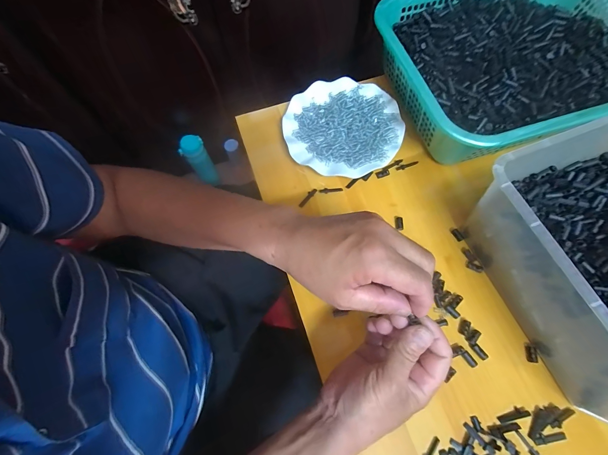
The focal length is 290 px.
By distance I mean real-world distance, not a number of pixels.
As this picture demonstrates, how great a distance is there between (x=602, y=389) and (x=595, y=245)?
170 millimetres

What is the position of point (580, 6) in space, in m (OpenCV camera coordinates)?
(0.464, -0.370, 0.490)

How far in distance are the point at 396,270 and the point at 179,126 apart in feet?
2.738

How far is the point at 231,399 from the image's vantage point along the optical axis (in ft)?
1.360

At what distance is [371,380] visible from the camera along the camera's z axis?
0.806ft

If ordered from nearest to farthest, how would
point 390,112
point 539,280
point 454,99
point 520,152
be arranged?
point 520,152
point 539,280
point 454,99
point 390,112

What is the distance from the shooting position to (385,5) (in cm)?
44.8

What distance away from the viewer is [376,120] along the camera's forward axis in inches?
18.20

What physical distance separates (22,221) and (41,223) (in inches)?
0.48

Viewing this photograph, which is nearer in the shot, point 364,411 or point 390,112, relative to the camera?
point 364,411

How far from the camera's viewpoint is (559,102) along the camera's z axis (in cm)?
40.4

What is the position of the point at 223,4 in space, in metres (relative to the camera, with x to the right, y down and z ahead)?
(-0.184, -0.511, 0.669)

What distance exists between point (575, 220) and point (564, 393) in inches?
8.20

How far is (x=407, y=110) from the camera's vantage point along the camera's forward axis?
0.466m

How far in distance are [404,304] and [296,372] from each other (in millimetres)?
261

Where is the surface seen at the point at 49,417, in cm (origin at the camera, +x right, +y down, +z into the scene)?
(-18.8, 14.0, 21.6)

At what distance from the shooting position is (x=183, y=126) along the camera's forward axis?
855mm

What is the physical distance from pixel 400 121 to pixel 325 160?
138mm

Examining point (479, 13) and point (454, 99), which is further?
point (479, 13)

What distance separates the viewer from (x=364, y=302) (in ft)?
0.782

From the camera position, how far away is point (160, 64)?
0.693 metres

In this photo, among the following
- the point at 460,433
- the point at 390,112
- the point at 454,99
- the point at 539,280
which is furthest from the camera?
the point at 390,112

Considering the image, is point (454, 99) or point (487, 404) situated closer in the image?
point (487, 404)
